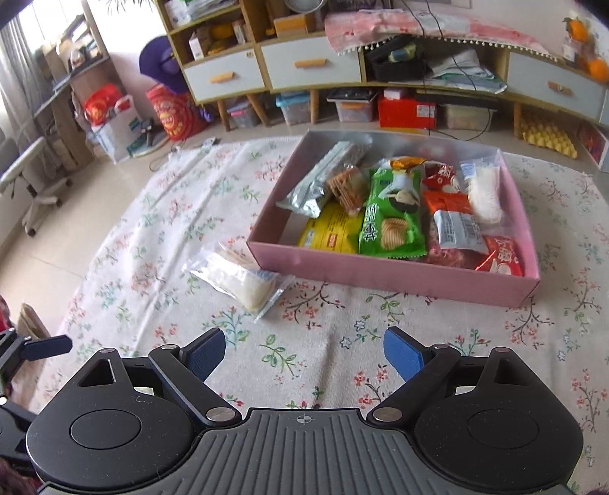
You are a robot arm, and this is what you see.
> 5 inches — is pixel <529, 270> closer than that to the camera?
no
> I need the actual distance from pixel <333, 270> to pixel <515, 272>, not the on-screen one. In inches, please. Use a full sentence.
Taking depth into account, pixel <333, 270> and pixel <515, 272> are 6.4 inches apart.
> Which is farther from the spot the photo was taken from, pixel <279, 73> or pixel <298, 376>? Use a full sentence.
Seen from the camera, of pixel <279, 73> and pixel <298, 376> the further one is pixel <279, 73>.
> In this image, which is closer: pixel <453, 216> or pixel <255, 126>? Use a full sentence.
For pixel <453, 216> versus pixel <255, 126>, closer to the camera is pixel <453, 216>.
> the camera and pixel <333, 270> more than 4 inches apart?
yes
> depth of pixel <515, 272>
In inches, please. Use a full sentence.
From the lens, pixel <515, 272> is about 7.7 inches away.
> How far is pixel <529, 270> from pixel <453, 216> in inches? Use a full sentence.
Pixel <453, 216> lies at a distance from pixel <529, 270> of about 3.4 inches.
